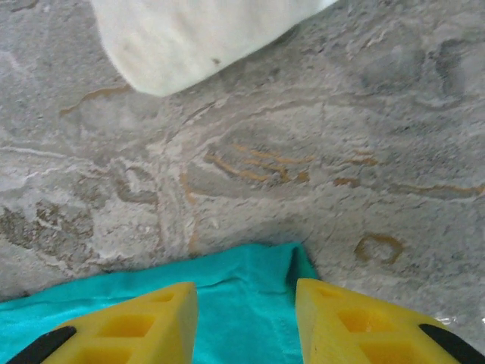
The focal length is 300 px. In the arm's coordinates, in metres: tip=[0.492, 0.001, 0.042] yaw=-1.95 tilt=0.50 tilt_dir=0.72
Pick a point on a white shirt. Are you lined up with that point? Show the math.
White shirt: at (190, 38)
Going straight down, the gripper lands at: (268, 267)
Offset right in the image ≈ -0.019 m
Offset up in the image ≈ 0.078 m
Image right, in the arm's axes = (cos(yaw), sin(yaw)) = (cos(-1.95), sin(-1.95)) = (-0.370, -0.929)
Image up, in the arm's axes = (-sin(yaw), cos(yaw)) = (0.929, -0.370)
Move = offset right * image right + offset up * image up = -0.019 * (-0.370, -0.929) + 0.078 * (0.929, -0.370) = (0.079, -0.011) m
Goal = tip + move = (0.492, 0.001) + (0.079, -0.011) = (0.571, -0.010) m
Distance to move = sqrt(0.079^2 + (-0.011)^2) = 0.080 m
Lined up (within 0.02 m)? 0.080 >= 0.02, so no
